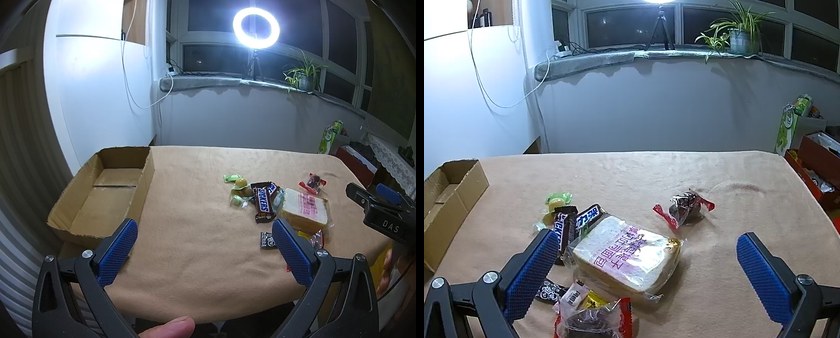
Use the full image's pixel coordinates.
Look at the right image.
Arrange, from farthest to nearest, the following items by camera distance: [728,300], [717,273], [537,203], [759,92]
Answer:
[759,92] > [537,203] > [717,273] > [728,300]

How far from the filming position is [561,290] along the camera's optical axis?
0.217m

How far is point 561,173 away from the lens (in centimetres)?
42.9

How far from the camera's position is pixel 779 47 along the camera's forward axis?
3.925 ft

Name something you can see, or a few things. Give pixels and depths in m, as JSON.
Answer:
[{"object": "chocolate bar", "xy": [571, 223], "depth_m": 0.274}, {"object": "bread slice", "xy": [627, 258], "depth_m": 0.218}]

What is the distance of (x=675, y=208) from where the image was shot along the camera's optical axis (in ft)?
0.975

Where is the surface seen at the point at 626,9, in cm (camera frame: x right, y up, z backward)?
(-6.2, 113.9, -123.1)

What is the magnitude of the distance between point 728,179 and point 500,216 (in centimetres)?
42.6

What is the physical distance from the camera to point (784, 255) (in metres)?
0.219

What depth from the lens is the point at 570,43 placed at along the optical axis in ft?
3.662

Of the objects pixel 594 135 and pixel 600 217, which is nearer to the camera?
pixel 600 217

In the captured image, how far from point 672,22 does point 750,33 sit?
0.843m

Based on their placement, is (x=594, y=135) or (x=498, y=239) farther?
(x=594, y=135)

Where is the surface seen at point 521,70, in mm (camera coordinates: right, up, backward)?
(-463, 405, -742)

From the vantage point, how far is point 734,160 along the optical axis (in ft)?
1.376

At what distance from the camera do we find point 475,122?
0.533 meters

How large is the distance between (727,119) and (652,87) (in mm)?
344

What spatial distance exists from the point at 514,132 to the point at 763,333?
2.978 ft
